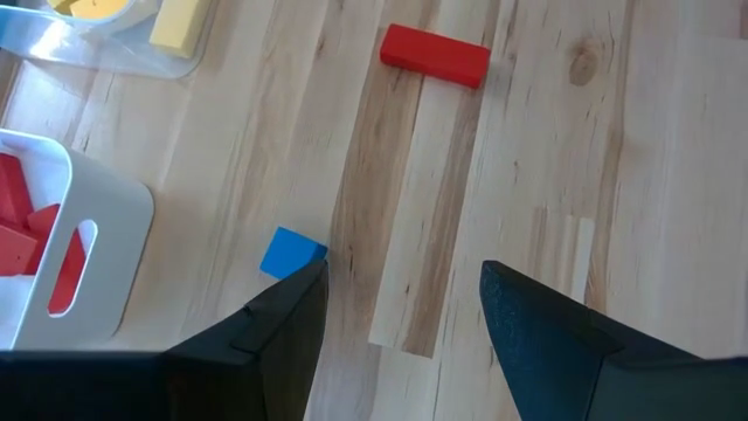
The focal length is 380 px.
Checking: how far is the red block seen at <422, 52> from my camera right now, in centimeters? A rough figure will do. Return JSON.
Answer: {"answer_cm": 27}
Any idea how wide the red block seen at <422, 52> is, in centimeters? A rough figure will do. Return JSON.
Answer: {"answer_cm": 3}
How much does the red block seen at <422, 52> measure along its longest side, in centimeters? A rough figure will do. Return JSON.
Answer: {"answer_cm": 8}
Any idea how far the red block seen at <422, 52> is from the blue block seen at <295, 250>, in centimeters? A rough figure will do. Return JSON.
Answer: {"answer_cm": 17}
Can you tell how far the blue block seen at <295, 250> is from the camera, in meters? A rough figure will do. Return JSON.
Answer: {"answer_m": 0.24}
